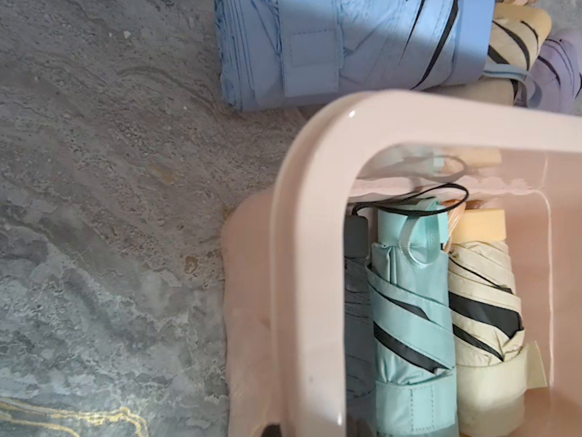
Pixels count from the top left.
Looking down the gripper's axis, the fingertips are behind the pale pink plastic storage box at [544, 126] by 5.0 centimeters.
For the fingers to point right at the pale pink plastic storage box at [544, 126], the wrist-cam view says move up.
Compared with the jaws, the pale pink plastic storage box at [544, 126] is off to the right.
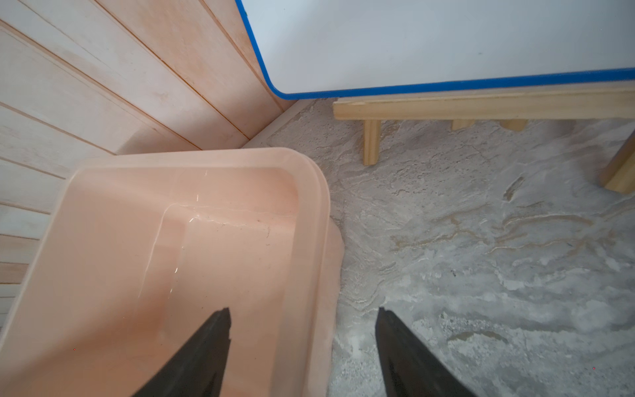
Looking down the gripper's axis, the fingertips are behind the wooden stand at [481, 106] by 8.8 centimeters.
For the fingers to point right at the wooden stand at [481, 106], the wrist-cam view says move up.
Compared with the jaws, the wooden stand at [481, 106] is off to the right.
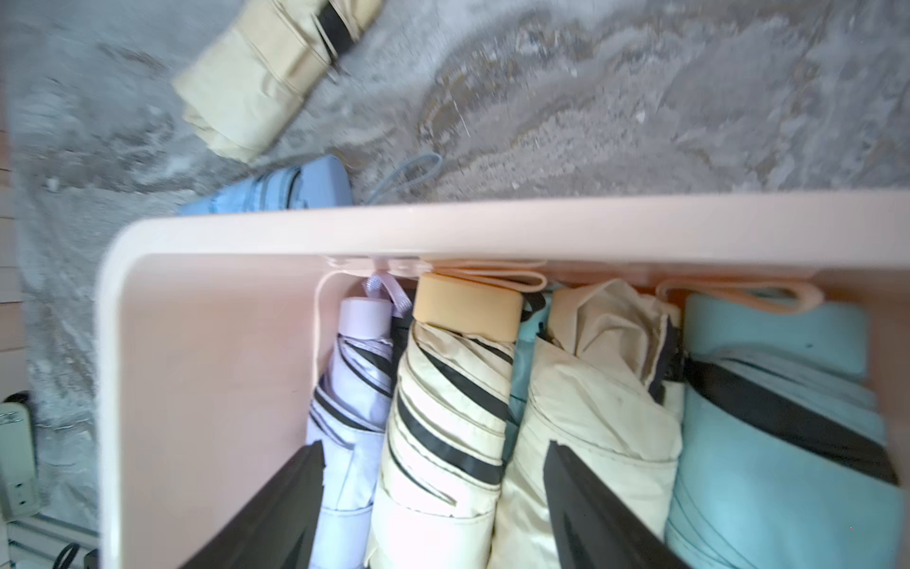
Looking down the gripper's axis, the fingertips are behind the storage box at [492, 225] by 0.8 centimeters.
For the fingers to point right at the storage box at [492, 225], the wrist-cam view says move up.
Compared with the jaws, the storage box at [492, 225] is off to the right.
